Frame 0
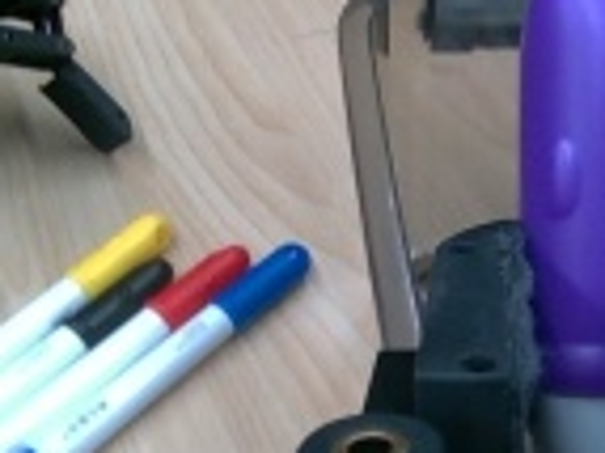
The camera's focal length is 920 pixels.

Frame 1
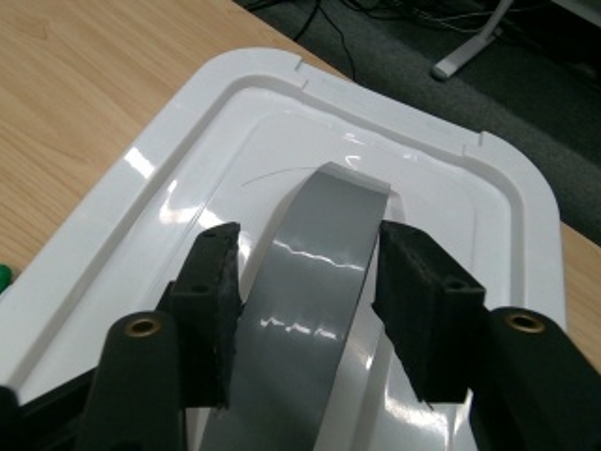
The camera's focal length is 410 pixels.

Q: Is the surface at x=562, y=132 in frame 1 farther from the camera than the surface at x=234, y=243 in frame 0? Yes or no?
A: yes
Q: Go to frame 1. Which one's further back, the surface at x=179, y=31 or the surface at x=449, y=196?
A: the surface at x=179, y=31
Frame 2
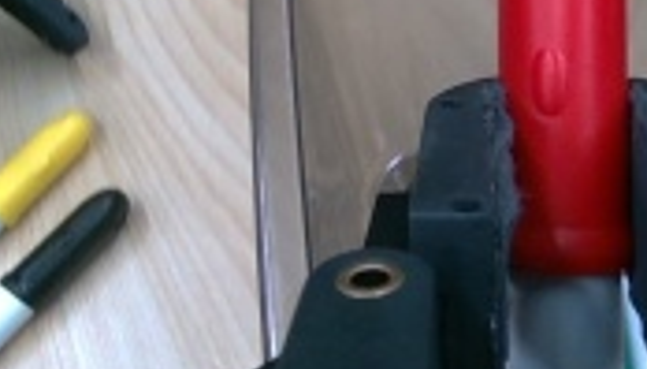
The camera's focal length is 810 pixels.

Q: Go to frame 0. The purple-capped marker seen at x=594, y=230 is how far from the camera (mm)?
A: 98 mm
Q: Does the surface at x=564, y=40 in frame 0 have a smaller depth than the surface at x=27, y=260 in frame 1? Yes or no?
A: yes
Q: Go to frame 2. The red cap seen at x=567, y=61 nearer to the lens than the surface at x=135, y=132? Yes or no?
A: yes
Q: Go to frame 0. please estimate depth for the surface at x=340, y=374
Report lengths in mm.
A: 366 mm
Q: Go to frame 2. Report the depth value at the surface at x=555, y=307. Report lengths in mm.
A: 95 mm
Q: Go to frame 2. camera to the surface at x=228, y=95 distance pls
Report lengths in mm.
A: 343 mm
